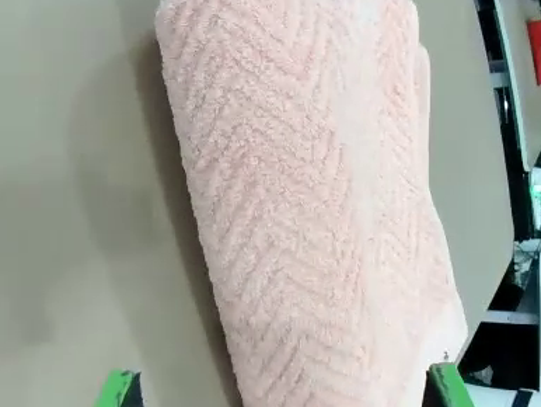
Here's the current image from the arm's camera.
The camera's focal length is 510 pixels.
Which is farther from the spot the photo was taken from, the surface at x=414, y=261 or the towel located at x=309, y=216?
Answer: surface at x=414, y=261
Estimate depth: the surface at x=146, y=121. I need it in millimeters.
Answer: 221
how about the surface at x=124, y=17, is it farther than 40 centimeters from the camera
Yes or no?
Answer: no
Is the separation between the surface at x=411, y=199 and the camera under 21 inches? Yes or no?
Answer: yes
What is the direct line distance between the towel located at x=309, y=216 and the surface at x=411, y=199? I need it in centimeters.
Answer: 12.2
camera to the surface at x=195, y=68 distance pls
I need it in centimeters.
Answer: 18.8
